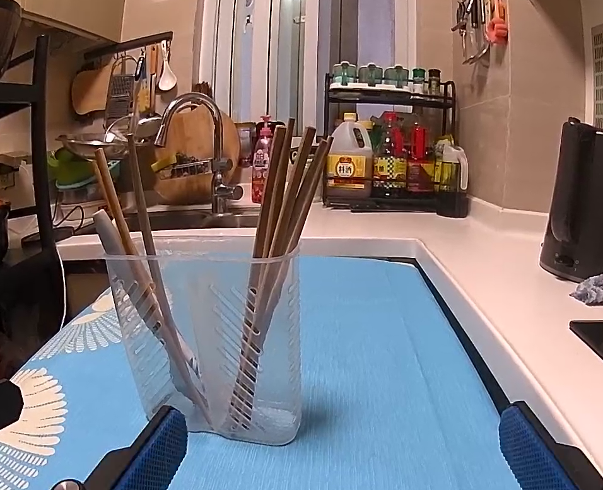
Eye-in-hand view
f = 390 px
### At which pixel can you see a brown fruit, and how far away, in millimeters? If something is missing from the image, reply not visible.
not visible

### What distance separates the spot at pixel column 277, row 475 from the camera? Reply in plain English.
Looks like 241 millimetres.

### Of the spot at pixel column 166, row 267 and the spot at pixel column 601, row 118, which one is farther from the camera? Reply in plain English.
The spot at pixel column 601, row 118 is the farther one.

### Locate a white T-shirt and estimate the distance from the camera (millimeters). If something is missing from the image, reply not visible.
not visible

